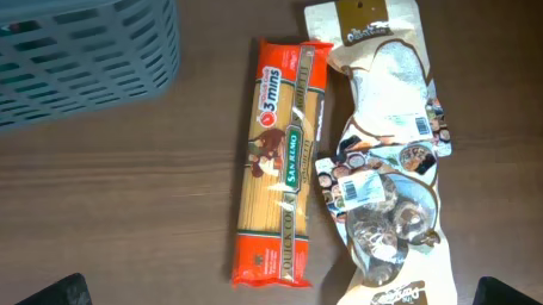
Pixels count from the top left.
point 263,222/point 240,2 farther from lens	point 240,2
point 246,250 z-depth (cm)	43
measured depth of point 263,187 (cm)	44
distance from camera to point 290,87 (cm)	46
